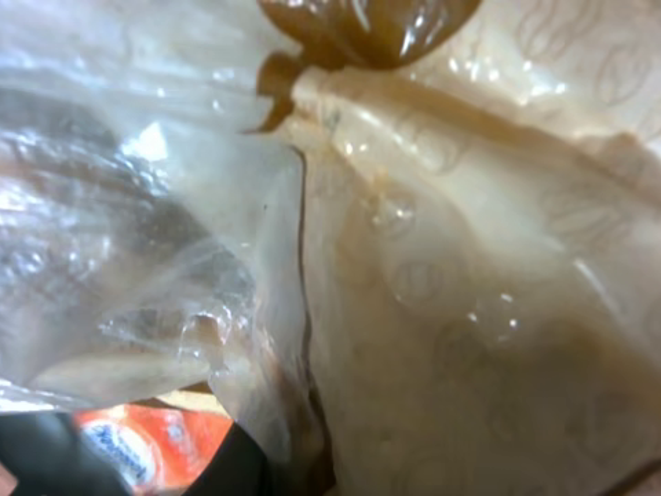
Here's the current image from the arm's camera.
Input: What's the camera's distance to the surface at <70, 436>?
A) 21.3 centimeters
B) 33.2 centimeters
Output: A) 21.3 centimeters
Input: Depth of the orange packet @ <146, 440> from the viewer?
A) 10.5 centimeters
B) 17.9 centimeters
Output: B) 17.9 centimeters
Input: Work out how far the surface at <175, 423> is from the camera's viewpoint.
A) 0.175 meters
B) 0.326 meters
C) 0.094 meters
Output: A) 0.175 meters
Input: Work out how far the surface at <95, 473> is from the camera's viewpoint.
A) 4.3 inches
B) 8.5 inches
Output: B) 8.5 inches
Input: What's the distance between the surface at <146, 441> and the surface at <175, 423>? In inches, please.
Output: 0.6 inches
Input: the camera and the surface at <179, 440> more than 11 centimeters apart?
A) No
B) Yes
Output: B) Yes
